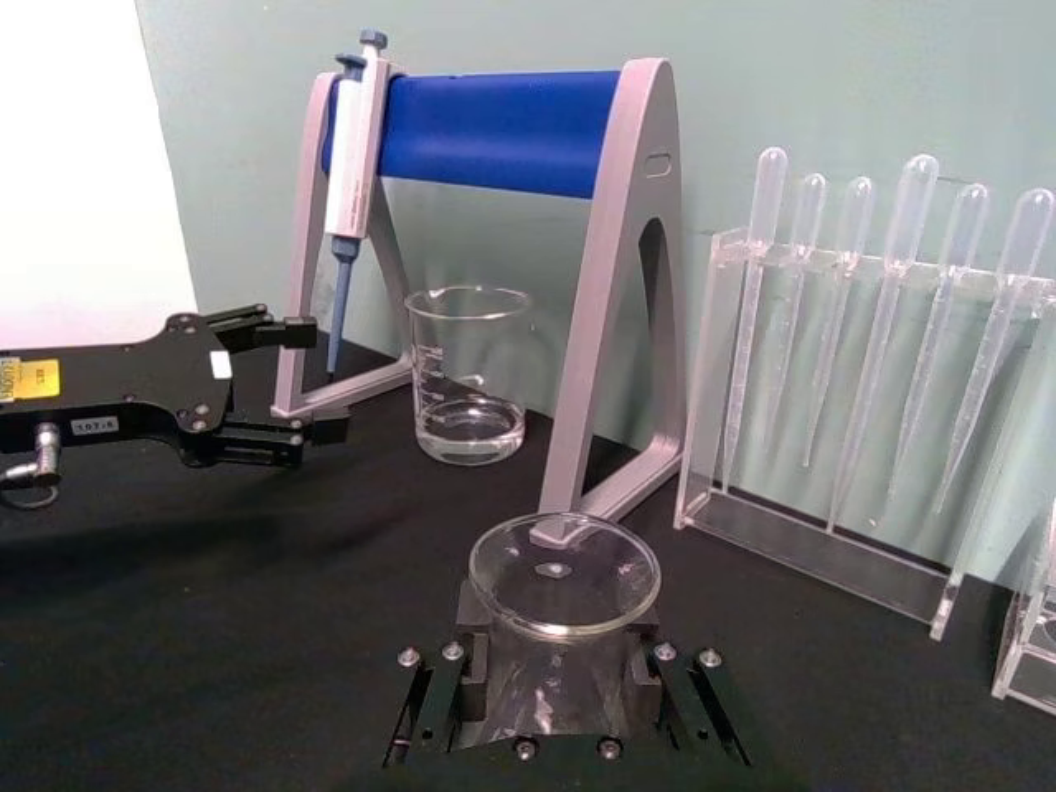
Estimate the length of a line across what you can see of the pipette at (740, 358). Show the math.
Actual size ≈ 20.1 cm
Edges: (722, 475), (775, 148)
Size in the image = √((775 - 722)² + (475 - 148)²) = 331 px
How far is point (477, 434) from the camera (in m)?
0.482
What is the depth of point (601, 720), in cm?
14.0
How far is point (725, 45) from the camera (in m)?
0.383
